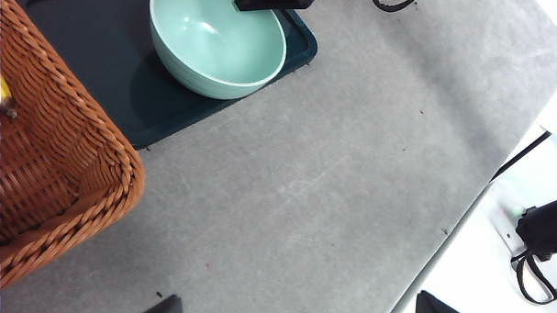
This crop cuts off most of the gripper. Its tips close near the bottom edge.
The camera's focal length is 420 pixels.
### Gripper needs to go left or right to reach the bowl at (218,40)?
left

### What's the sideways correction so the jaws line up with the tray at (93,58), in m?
left 0.177 m

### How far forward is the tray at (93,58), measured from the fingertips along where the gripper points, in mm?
approximately 271 mm

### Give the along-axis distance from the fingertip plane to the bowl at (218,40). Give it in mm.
approximately 349 mm

